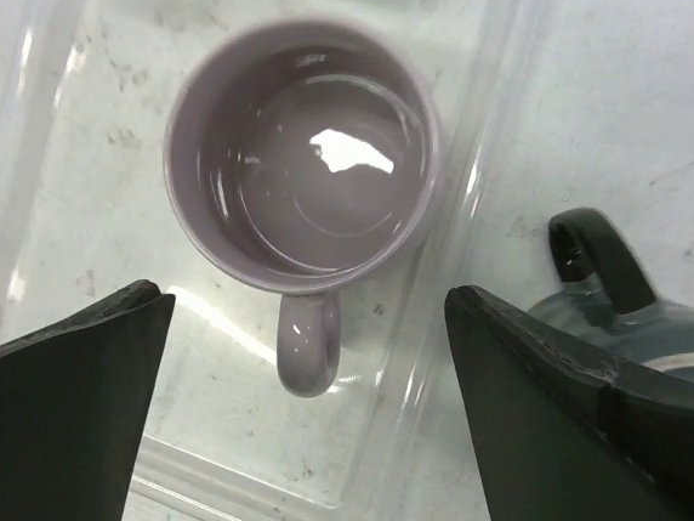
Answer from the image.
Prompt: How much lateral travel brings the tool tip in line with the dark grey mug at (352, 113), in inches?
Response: 0.8 inches right

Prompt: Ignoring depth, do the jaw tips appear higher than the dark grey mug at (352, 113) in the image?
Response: no

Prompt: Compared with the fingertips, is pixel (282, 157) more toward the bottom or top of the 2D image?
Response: top

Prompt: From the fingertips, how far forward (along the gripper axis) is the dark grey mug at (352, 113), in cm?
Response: about 11.8 centimeters

